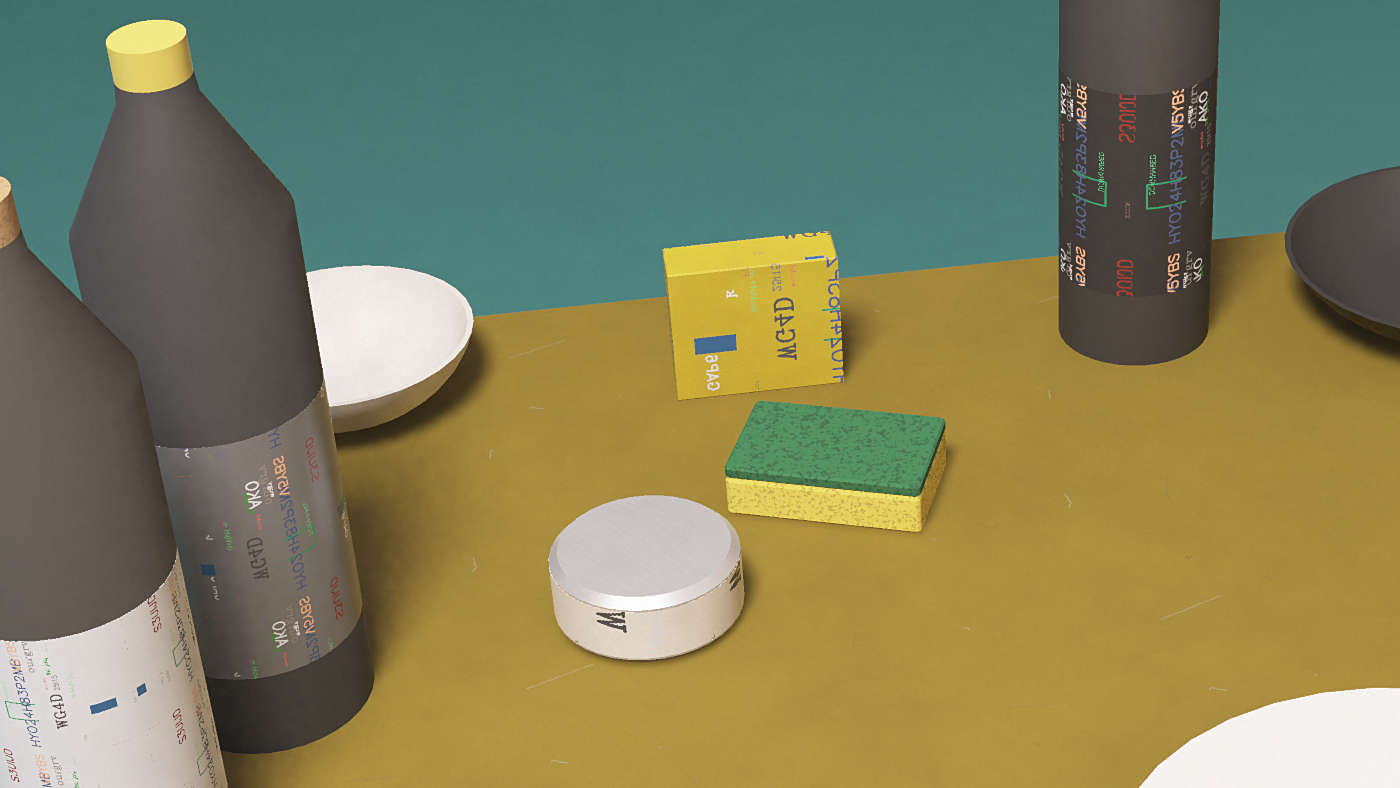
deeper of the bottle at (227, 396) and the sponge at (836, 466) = The sponge
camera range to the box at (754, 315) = 1327 millimeters
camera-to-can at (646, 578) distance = 1164 millimeters
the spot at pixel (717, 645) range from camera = 1178 millimeters
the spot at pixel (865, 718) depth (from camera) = 1128 millimeters
